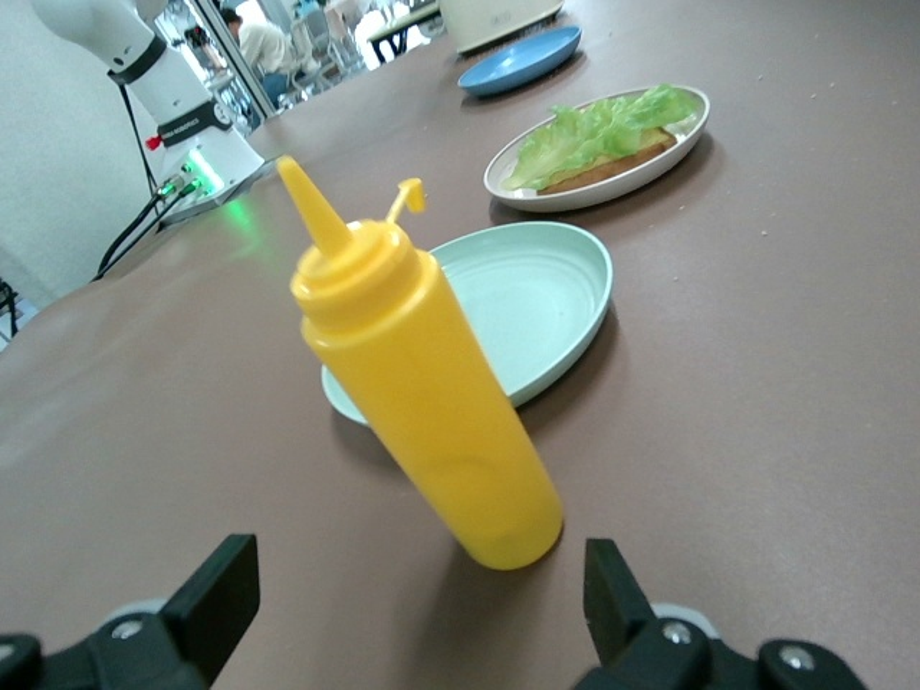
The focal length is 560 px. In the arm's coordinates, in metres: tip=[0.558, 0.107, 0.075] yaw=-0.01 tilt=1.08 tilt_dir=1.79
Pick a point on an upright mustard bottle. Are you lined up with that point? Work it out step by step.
Upright mustard bottle: pixel (424, 416)
Where the gripper would land if lowered straight down: (514, 652)
Error right in the picture ≈ 0.010 m (measured parallel to the ground, though from here the point appears left of the landing spot)
Error up in the picture ≈ 0.029 m
Picture right, in the arm's axes = (cos(yaw), sin(yaw)) = (cos(-0.01), sin(-0.01)) = (1.000, -0.010)
Picture up, in the arm's axes = (-sin(yaw), cos(yaw)) = (0.010, 1.000)
Move = error right × picture right + error up × picture up = 0.010 × (1.000, -0.010) + 0.029 × (0.010, 1.000) = (0.010, 0.029) m
Goal = tip + move = (0.558, 0.107) + (0.010, 0.029) = (0.568, 0.136) m
Length of the move = √(0.010² + 0.029²) = 0.031 m
Lined up (within 0.02 m)? 0.031 ≥ 0.02, so no
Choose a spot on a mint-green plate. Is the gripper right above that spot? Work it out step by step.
Mint-green plate: pixel (546, 288)
Where the gripper would land if lowered straight down: (514, 652)
Error right in the picture ≈ 0.046 m
Error up in the picture ≈ 0.226 m
Picture right, in the arm's axes = (cos(yaw), sin(yaw)) = (cos(-0.01), sin(-0.01)) = (1.000, -0.010)
Picture up, in the arm's axes = (-sin(yaw), cos(yaw)) = (0.010, 1.000)
Move = error right × picture right + error up × picture up = 0.046 × (1.000, -0.010) + 0.226 × (0.010, 1.000) = (0.048, 0.226) m
Goal = tip + move = (0.558, 0.107) + (0.048, 0.226) = (0.606, 0.333) m
Length of the move = √(0.048² + 0.226²) = 0.231 m
Lined up (within 0.02 m)? 0.231 ≥ 0.02, so no
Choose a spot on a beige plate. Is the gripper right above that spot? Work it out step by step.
Beige plate: pixel (683, 144)
Where the gripper would land if lowered straight down: (514, 652)
Error right in the picture ≈ 0.172 m
Error up in the picture ≈ 0.321 m
Picture right, in the arm's axes = (cos(yaw), sin(yaw)) = (cos(-0.01), sin(-0.01)) = (1.000, -0.010)
Picture up, in the arm's axes = (-sin(yaw), cos(yaw)) = (0.010, 1.000)
Move = error right × picture right + error up × picture up = 0.172 × (1.000, -0.010) + 0.321 × (0.010, 1.000) = (0.175, 0.319) m
Goal = tip + move = (0.558, 0.107) + (0.175, 0.319) = (0.733, 0.426) m
Length of the move = √(0.175² + 0.319²) = 0.364 m
Lined up (within 0.02 m)? 0.364 ≥ 0.02, so no
